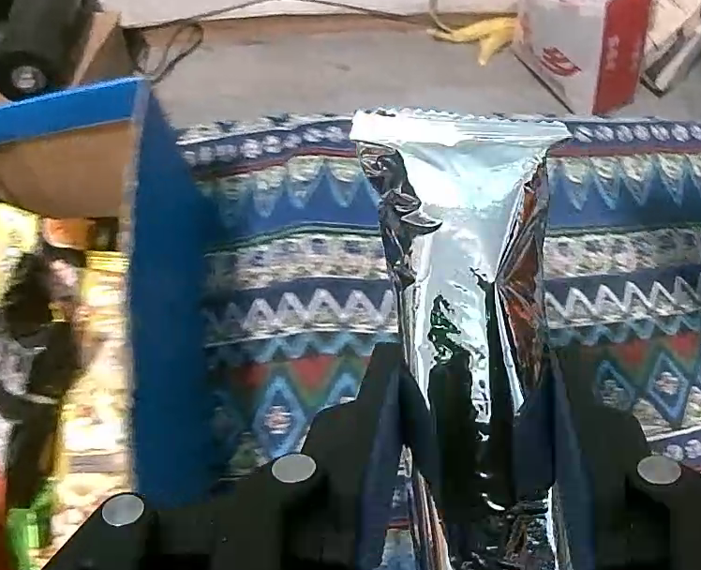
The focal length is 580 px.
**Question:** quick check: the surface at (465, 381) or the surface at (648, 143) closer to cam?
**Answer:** surface at (465, 381)

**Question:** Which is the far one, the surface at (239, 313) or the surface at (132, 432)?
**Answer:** surface at (239, 313)

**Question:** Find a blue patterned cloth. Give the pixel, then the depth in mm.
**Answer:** (663, 263), 316mm

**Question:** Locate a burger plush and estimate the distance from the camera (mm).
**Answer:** not found

